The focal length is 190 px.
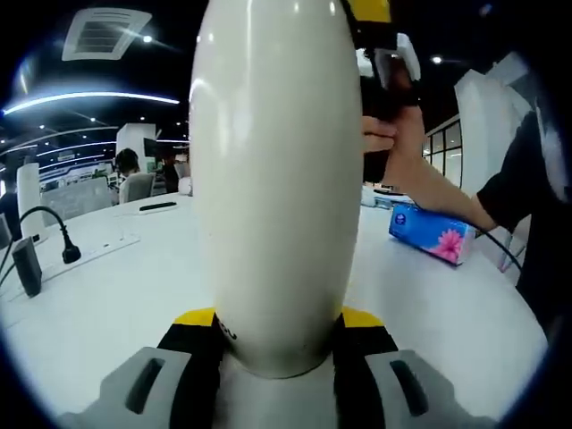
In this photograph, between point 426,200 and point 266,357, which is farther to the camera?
point 426,200

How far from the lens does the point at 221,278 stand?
0.061 m

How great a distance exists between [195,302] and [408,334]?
6.20 inches

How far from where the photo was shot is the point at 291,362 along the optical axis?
69 millimetres

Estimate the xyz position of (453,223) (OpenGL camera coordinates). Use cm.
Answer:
(19.7, 0.0, -16.8)

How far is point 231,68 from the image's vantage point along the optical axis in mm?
40

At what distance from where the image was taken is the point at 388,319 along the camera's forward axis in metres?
0.110

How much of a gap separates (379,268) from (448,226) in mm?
110

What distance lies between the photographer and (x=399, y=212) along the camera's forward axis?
0.253 metres

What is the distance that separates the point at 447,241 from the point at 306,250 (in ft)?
0.735

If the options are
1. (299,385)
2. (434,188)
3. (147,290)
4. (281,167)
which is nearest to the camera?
(281,167)

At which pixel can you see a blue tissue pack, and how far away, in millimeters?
(429,234), 201 millimeters

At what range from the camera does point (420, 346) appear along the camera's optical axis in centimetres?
7.9

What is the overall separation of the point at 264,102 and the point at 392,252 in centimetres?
23.7

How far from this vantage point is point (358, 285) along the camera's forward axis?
0.156 meters

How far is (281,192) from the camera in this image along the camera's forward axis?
4.8cm

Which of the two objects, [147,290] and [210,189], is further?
[147,290]

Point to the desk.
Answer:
(107, 295)

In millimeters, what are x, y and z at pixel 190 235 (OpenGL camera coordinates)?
(-158, -18, -265)
